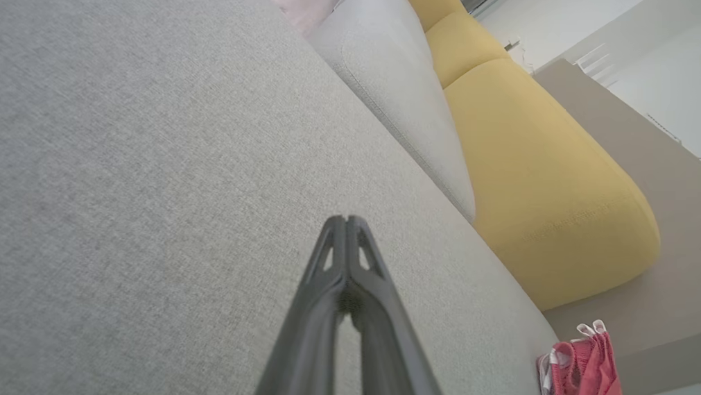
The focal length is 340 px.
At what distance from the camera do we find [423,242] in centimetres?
36.7

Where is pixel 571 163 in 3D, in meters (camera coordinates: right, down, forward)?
(0.534, -0.082, 0.819)

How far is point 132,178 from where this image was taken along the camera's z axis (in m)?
0.163

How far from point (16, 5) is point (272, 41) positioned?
216 mm

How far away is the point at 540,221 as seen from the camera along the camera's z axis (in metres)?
0.784

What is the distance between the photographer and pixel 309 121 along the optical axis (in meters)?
0.308

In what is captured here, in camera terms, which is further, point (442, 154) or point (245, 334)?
point (442, 154)

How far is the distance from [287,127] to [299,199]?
0.069m

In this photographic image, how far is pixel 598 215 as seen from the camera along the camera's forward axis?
28.75 inches

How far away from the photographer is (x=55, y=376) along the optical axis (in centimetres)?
12.0

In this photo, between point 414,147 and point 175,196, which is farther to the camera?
point 414,147

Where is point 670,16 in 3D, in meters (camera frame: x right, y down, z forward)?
(1.467, -0.823, 1.447)

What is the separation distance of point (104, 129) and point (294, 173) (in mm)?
123

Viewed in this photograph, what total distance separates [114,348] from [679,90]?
1991 mm

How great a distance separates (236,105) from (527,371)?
1.487 ft

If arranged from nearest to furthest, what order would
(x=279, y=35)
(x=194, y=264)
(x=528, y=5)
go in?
(x=194, y=264), (x=279, y=35), (x=528, y=5)

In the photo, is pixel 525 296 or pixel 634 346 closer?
pixel 525 296

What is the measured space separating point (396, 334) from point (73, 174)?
0.158 meters

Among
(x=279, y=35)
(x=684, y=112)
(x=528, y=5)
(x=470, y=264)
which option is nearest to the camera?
(x=279, y=35)

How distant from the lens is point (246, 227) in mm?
201

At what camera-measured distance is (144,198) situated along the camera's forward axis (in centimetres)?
16.4

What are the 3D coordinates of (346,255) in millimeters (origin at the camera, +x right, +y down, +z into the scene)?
(-1, 14, 87)

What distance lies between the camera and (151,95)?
7.54 inches
